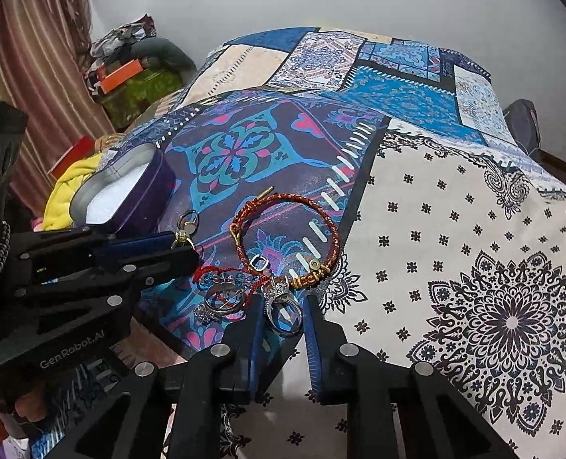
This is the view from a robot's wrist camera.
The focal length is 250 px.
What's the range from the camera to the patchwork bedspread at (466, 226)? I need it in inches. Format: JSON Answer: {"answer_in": 5}
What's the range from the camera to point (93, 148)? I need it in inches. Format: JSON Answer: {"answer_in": 36}
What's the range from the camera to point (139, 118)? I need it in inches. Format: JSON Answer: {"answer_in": 38}
